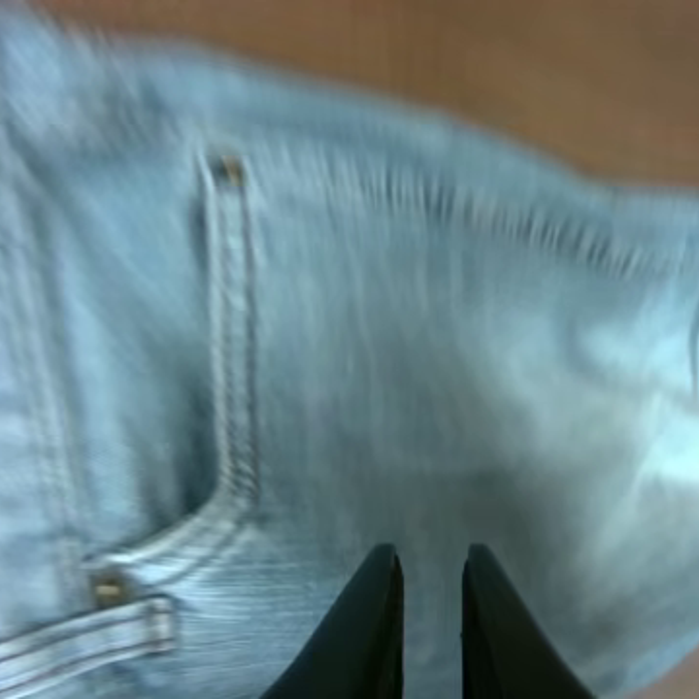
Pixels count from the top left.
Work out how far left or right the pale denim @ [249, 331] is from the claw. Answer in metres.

Left: 0.06 metres

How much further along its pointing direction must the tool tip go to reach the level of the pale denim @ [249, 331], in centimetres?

12 centimetres

